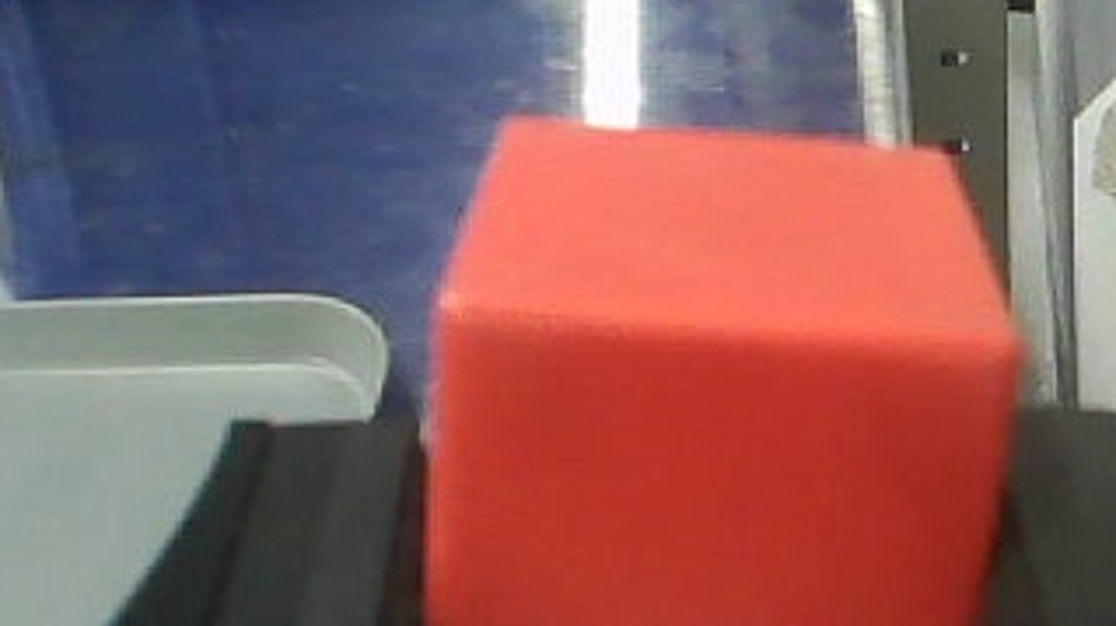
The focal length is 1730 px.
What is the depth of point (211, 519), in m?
0.10
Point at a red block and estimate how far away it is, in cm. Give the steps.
Location: (722, 403)
Edge pixels: (432, 447), (997, 492)
Size in pixels = √((997 − 432)² + (492 − 447)²) = 567 px
Actual size ≈ 3.2 cm
Depth = focal length × actual size ÷ size in pixels = 1730 × 3.2 ÷ 567 = 9.8 cm
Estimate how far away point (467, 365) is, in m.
0.10
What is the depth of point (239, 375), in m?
0.43
